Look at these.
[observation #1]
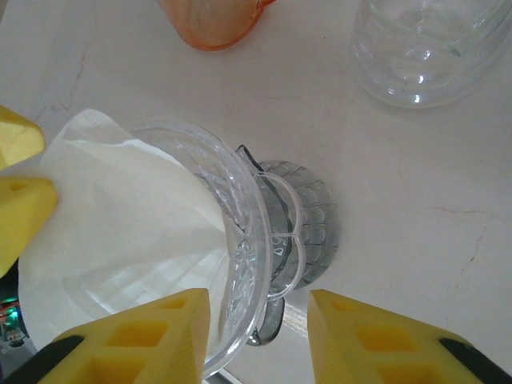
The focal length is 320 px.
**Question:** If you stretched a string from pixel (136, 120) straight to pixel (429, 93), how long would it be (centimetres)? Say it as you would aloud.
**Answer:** twenty-nine centimetres

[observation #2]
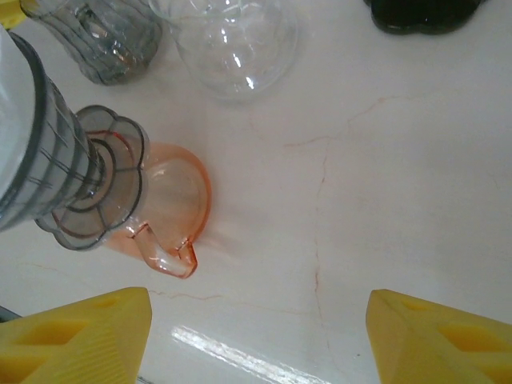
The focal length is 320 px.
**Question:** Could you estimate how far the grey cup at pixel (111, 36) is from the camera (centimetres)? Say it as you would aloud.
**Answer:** twenty-eight centimetres

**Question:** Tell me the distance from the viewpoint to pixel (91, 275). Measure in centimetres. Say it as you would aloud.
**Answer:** thirty centimetres

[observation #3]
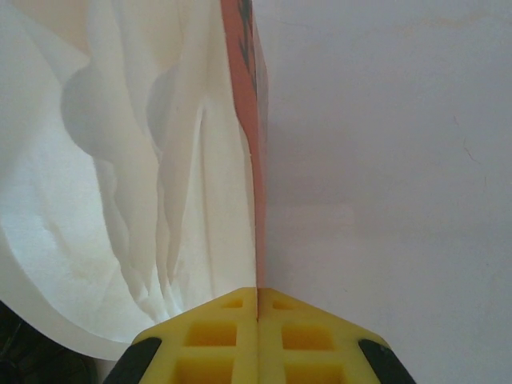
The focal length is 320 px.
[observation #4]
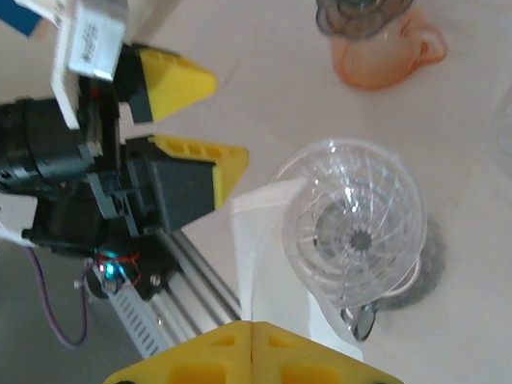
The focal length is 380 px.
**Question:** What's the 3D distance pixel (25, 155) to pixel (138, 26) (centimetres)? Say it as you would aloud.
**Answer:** fifty-six centimetres

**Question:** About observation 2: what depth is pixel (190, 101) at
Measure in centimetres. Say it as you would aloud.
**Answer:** thirty-one centimetres

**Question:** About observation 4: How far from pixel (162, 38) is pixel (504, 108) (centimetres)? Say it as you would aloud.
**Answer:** fifty-one centimetres

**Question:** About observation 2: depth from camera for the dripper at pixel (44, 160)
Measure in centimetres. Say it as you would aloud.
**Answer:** thirteen centimetres

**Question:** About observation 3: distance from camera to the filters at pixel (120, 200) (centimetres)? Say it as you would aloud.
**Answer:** nineteen centimetres

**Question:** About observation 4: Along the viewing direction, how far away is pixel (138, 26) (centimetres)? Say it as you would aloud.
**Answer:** seventy centimetres

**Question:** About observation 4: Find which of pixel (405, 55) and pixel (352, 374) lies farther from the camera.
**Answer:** pixel (405, 55)

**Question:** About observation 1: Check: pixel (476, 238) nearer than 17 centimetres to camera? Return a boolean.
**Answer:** false

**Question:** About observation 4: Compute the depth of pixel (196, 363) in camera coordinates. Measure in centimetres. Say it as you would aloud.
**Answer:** seven centimetres

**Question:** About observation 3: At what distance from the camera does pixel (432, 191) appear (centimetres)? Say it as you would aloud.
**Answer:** eighteen centimetres

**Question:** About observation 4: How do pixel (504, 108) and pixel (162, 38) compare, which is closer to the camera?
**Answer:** pixel (504, 108)

